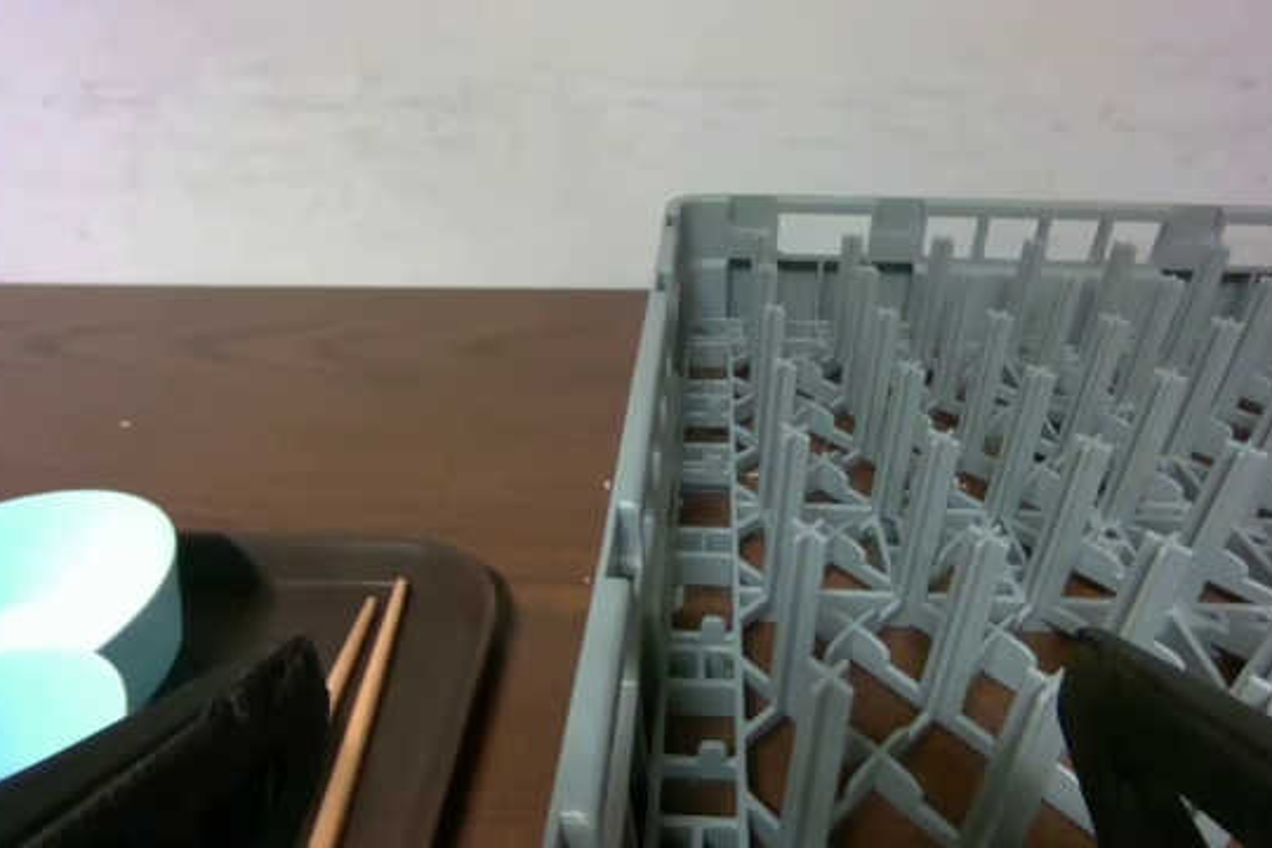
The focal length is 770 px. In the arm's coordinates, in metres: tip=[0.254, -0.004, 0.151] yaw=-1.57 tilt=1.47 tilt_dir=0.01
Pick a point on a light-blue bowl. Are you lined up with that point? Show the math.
Light-blue bowl: at (20, 703)
Where the gripper would land if lowered straight down: below the image
Gap right in the image ≈ -0.170 m
Gap up in the image ≈ 0.064 m
Image right, in the arm's axes = (cos(yaw), sin(yaw)) = (cos(-1.57), sin(-1.57)) = (0.001, -1.000)
Image up, in the arm's axes = (-sin(yaw), cos(yaw)) = (1.000, 0.001)
Move = gap right · image right + gap up · image up = -0.170 · (0.001, -1.000) + 0.064 · (1.000, 0.001) = (0.064, 0.170) m
Target = tip + move = (0.254, -0.004) + (0.064, 0.170) = (0.318, 0.166) m
Distance to move = √(0.064² + 0.170²) = 0.182 m
Lined up (within 0.02 m)? 0.182 ≥ 0.02, so no
